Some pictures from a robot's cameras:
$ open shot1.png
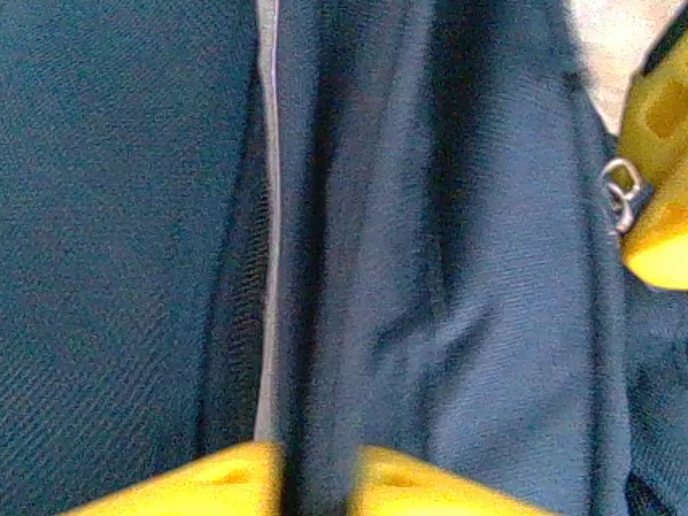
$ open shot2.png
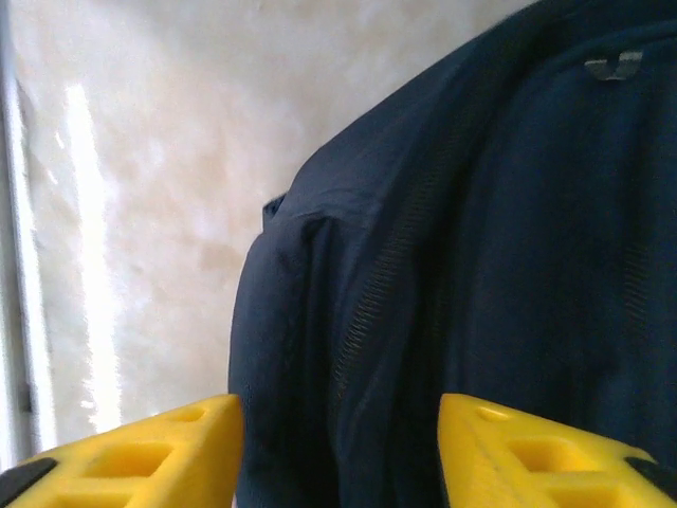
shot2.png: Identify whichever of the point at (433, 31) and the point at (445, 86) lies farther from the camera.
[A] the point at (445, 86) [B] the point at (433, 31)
[B]
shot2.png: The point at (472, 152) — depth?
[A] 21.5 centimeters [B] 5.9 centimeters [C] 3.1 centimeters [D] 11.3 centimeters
[D]
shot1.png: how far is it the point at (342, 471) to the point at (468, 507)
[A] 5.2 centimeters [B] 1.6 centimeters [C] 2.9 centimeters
[B]
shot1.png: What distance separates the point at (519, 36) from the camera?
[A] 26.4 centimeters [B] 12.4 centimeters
[B]
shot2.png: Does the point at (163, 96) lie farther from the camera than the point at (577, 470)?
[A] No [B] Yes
[B]
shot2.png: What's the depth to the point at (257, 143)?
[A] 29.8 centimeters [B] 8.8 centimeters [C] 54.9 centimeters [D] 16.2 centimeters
[D]
